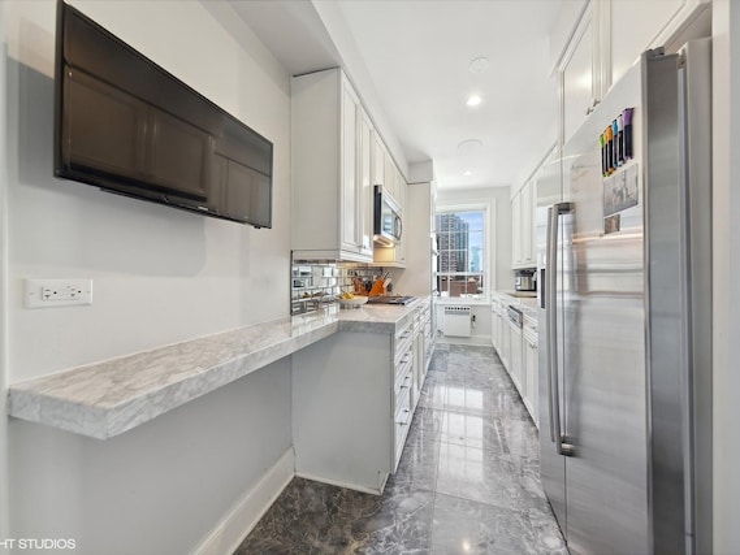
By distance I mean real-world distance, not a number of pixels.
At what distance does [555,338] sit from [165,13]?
6.63ft

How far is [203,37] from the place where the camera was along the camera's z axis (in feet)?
4.36

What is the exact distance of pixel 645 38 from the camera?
91 cm

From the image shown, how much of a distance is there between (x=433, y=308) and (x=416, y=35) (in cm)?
326

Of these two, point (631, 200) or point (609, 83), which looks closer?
point (631, 200)

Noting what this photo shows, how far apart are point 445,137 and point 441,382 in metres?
2.79

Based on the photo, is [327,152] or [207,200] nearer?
[207,200]

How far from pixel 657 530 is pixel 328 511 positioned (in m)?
1.40

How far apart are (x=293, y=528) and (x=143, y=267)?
1.41 meters

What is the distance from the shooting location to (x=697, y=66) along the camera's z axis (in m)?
0.69

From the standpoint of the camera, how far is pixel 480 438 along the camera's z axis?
2197 mm

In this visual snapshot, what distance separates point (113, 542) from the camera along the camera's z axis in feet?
3.19

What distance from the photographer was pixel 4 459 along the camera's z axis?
738mm

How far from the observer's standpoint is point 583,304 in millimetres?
1052

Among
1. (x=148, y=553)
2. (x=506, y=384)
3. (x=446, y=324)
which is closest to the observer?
(x=148, y=553)

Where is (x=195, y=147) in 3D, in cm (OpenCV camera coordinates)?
(-64, -48, 112)

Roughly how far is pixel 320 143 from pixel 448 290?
13.1ft

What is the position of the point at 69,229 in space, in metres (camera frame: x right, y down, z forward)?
(-0.86, -0.14, 0.89)

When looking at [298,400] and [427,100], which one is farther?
[427,100]

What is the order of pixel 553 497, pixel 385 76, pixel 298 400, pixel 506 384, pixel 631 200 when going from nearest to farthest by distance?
pixel 631 200 → pixel 553 497 → pixel 298 400 → pixel 385 76 → pixel 506 384

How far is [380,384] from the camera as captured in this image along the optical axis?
1678mm

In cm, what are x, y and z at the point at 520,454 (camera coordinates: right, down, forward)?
(107, 124, 199)

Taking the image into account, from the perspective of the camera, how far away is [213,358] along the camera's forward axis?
100cm
